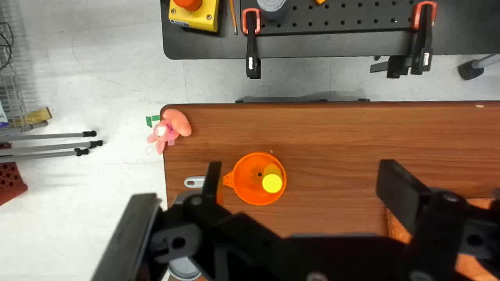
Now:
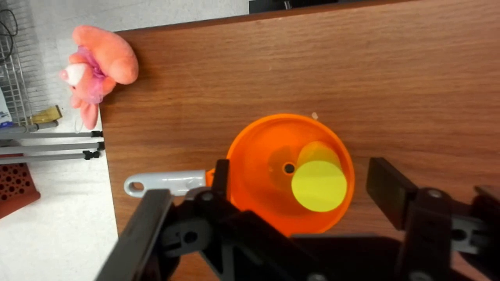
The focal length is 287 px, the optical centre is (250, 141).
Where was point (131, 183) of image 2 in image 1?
[187, 181]
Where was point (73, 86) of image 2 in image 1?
[158, 136]
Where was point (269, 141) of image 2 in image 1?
[253, 163]
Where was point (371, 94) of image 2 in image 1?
[298, 143]
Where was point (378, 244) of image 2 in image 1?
on the gripper
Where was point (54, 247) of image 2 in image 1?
[40, 234]
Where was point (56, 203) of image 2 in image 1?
[43, 195]
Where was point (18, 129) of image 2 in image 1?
[16, 130]
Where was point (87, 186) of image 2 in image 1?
[75, 179]
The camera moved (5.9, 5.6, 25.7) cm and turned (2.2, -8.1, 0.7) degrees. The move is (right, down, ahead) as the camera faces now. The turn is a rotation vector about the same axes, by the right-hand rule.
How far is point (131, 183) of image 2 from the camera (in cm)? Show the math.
In image 1: (187, 181)
Lens distortion: small
Corrected for the turn = (187, 181) rotated by (-2.2, 8.1, -0.7) degrees = (229, 192)
Disparity in x = 229 - 131 = 98 px
Pixels from centre = 229 - 250 = -21 px
Depth = (focal length * move right - pixels from centre * move ahead) / disparity = (287 * 5.9 - (-21) * 25.7) / 98 = (1693.3 - (-539.7)) / 98 = 2233 / 98 = 22.8 cm
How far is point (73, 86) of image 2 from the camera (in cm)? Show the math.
In image 1: (158, 136)
Lens distortion: small
Corrected for the turn = (158, 136) rotated by (-2.2, 8.1, -0.7) degrees = (201, 148)
Disparity in x = 201 - 73 = 128 px
Pixels from centre = 201 - 250 = -49 px
Depth = (focal length * move right - pixels from centre * move ahead) / disparity = (287 * 5.9 - (-49) * 25.7) / 128 = (1693.3 - (-1259.3)) / 128 = 2952.6 / 128 = 23.1 cm
